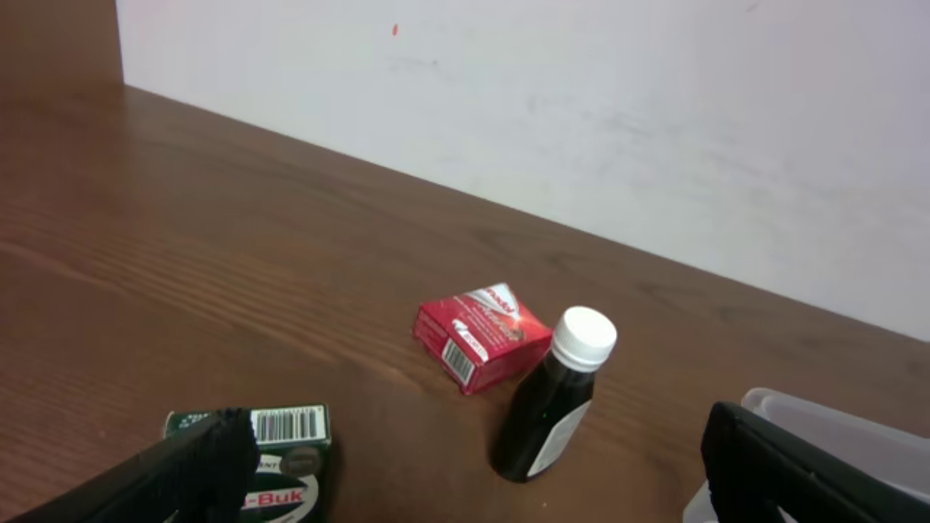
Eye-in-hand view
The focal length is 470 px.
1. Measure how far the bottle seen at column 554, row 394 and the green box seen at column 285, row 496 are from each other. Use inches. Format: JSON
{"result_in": 5.5}
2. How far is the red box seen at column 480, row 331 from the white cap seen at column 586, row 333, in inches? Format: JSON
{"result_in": 4.2}
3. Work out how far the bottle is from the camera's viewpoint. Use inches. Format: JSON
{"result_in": 10.0}
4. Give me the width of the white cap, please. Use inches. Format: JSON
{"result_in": 1.2}
